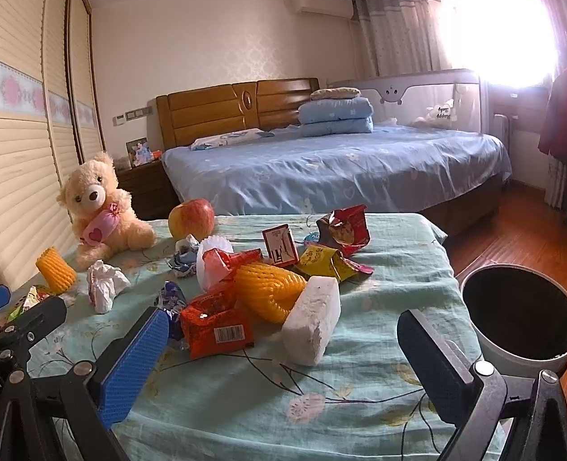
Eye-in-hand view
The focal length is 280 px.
[INFO] the point at (239, 127) depth (from camera): 2.6 m
[INFO] the point at (85, 43)-the point at (342, 222) closer to camera: the point at (342, 222)
[INFO] camera range to the point at (106, 74): 1.9 m
[INFO] depth at the point at (96, 50): 1.8 m
